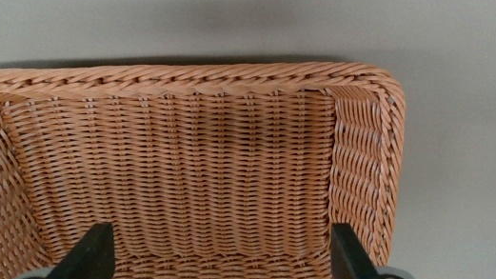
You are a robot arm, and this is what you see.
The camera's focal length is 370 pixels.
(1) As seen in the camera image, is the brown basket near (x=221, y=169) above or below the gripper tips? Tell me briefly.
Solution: In the camera image, the brown basket near (x=221, y=169) is above the gripper tips.
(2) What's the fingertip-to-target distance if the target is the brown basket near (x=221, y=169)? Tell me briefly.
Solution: It's 16.0 centimeters.
